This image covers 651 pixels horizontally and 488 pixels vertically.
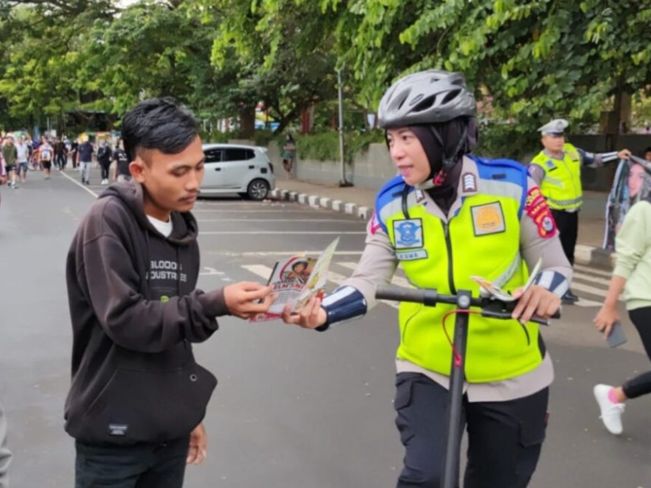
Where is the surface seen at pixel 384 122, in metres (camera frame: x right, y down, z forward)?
(0.17, -0.36, 2.50)

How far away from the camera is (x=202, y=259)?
1125cm

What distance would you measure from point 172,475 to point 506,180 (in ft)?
4.34

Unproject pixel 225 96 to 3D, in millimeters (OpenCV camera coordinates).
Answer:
(-3422, -5057, 28903)

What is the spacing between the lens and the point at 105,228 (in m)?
2.14

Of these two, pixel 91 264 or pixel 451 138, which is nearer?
pixel 91 264

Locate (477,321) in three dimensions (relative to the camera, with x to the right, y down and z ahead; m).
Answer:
(0.46, 0.23, 2.54)

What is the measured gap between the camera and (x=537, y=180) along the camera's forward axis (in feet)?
25.9

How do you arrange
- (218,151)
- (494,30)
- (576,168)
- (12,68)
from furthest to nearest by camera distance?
(12,68) > (218,151) > (494,30) > (576,168)

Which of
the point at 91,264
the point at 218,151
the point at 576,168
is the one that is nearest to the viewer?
the point at 91,264

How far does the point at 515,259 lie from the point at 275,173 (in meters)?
28.5

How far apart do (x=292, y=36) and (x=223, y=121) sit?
19366mm

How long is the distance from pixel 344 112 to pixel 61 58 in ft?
38.2

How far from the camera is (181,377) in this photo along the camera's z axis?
2.28 m

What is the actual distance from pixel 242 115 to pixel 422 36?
19.8 metres

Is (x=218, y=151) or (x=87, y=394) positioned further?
(x=218, y=151)

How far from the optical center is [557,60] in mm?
11479

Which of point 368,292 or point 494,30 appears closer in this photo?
point 368,292

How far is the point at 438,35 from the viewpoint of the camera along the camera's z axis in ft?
42.8

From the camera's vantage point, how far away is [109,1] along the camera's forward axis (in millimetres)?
30036

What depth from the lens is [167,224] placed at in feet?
7.67

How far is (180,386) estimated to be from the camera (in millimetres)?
2265

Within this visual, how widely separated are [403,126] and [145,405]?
1.07m
